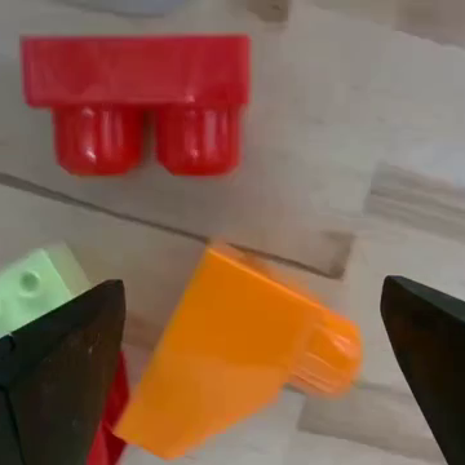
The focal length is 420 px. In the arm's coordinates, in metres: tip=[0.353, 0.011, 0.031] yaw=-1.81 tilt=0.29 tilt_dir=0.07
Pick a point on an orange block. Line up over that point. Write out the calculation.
Orange block: pixel (238, 342)
Spot straight below the gripper: (265, 294)
Offset right in the picture ≈ -0.008 m
Offset up in the picture ≈ -0.014 m
Picture right, in the arm's axes = (cos(yaw), sin(yaw)) = (cos(-1.81), sin(-1.81)) = (-0.237, -0.972)
Picture up, in the arm's axes = (-sin(yaw), cos(yaw)) = (0.972, -0.237)
Move = offset right × picture right + offset up × picture up = -0.008 × (-0.237, -0.972) + (-0.014) × (0.972, -0.237) = (-0.012, 0.011) m
Target = tip + move = (0.353, 0.011) + (-0.012, 0.011) = (0.341, 0.022) m
Distance to move = √((-0.012)² + 0.011²) = 0.016 m
Lined up already (within 0.02 m)? 0.016 < 0.02, so yes
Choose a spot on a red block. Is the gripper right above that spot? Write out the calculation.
Red block: pixel (136, 97)
Spot straight below the gripper: (265, 294)
Offset right in the picture ≈ -0.036 m
Offset up in the picture ≈ 0.054 m
Picture right, in the arm's axes = (cos(yaw), sin(yaw)) = (cos(-1.81), sin(-1.81)) = (-0.237, -0.972)
Picture up, in the arm's axes = (-sin(yaw), cos(yaw)) = (0.972, -0.237)
Move = offset right × picture right + offset up × picture up = -0.036 × (-0.237, -0.972) + 0.054 × (0.972, -0.237) = (0.061, 0.022) m
Target = tip + move = (0.353, 0.011) + (0.061, 0.022) = (0.414, 0.033) m
Distance to move = √(0.061² + 0.022²) = 0.065 m
Lined up (within 0.02 m)? 0.065 ≥ 0.02, so no
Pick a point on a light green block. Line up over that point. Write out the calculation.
Light green block: pixel (27, 295)
Spot straight below the gripper: (265, 294)
Offset right in the picture ≈ -0.073 m
Offset up in the picture ≈ -0.003 m
Picture right, in the arm's axes = (cos(yaw), sin(yaw)) = (cos(-1.81), sin(-1.81)) = (-0.237, -0.972)
Picture up, in the arm's axes = (-sin(yaw), cos(yaw)) = (0.972, -0.237)
Move = offset right × picture right + offset up × picture up = -0.073 × (-0.237, -0.972) + (-0.003) × (0.972, -0.237) = (0.014, 0.072) m
Target = tip + move = (0.353, 0.011) + (0.014, 0.072) = (0.367, 0.083) m
Distance to move = √(0.014² + 0.072²) = 0.073 m
Lined up already (within 0.02 m)? 0.073 ≥ 0.02, so no
